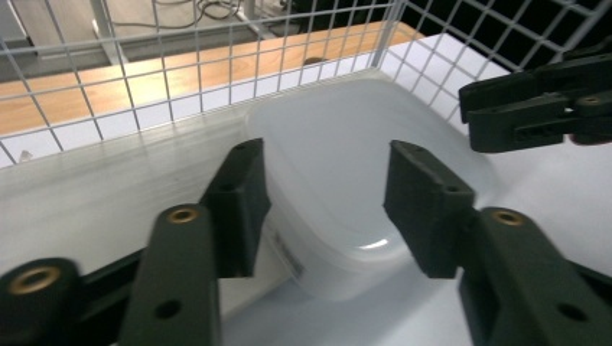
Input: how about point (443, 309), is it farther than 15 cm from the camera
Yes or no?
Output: Yes.
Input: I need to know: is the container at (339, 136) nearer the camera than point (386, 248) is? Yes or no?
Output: No.
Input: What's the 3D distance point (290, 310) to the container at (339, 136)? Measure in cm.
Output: 10.7 cm.
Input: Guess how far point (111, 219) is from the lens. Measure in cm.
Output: 18.6 cm.
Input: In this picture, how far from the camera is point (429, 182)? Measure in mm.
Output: 82 mm.
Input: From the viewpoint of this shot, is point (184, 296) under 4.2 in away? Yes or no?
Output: Yes.
